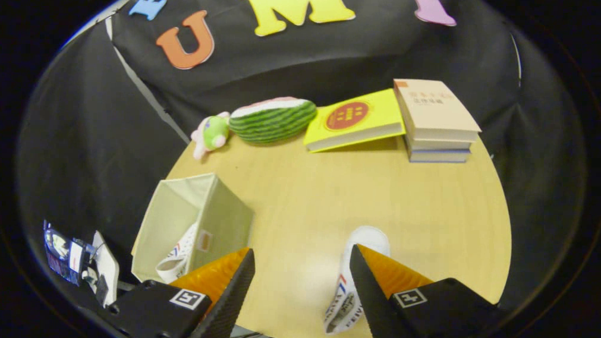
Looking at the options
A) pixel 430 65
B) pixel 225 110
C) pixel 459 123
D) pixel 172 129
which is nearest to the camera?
pixel 459 123

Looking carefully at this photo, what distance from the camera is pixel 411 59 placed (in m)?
0.500

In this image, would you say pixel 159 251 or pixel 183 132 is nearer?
pixel 159 251

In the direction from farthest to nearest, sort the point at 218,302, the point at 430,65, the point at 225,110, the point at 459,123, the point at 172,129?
the point at 172,129
the point at 225,110
the point at 430,65
the point at 459,123
the point at 218,302

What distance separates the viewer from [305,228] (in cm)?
39.0

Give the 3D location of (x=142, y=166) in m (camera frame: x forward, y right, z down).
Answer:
(0.908, -0.968, -0.036)

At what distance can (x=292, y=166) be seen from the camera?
0.541m

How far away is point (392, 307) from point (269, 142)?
2.081ft

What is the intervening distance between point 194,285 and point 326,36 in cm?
76.5

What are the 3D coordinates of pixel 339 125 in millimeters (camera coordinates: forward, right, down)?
(486, 101, -129)

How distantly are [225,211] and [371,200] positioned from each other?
303 mm

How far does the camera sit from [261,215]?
44.2cm

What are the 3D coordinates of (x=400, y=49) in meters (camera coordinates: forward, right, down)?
(0.479, 0.341, -0.483)

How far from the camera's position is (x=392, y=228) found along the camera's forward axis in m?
0.335

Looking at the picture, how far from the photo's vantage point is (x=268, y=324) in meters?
0.251

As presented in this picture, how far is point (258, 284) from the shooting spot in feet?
1.055

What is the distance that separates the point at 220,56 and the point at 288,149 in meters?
0.573

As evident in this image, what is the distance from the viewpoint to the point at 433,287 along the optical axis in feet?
0.205

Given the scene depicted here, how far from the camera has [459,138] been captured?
0.319 meters

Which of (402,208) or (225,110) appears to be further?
(225,110)

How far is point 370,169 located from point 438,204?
0.625ft

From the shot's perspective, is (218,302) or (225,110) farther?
(225,110)

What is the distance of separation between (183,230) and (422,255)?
55.5 centimetres
